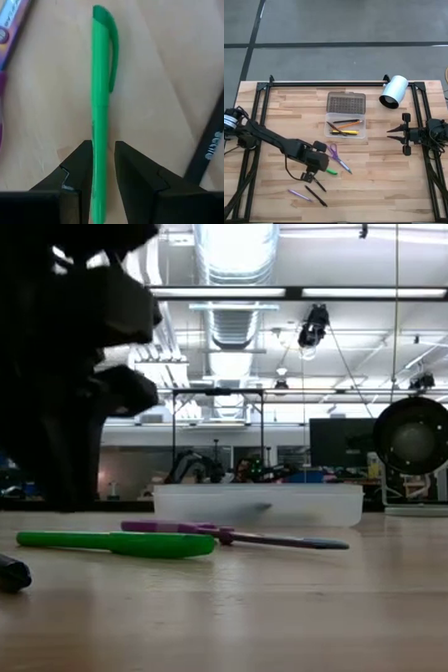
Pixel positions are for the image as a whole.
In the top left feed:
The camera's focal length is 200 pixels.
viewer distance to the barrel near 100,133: 13 centimeters
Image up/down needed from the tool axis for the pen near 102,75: up
